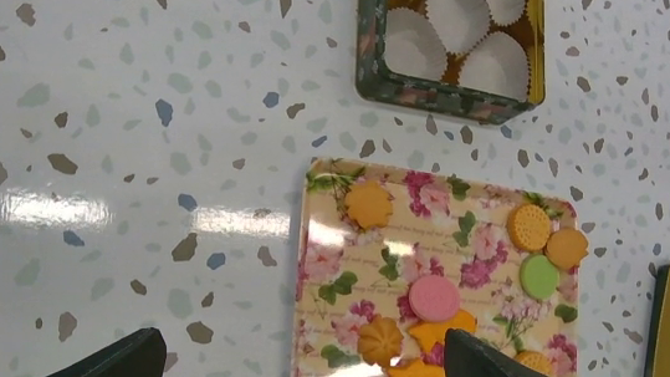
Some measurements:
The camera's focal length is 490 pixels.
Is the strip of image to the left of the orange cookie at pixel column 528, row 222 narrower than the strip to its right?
no
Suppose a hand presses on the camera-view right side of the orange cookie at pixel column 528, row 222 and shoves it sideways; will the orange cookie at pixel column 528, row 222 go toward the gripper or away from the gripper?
toward the gripper
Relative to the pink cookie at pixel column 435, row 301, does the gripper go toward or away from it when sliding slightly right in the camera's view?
toward
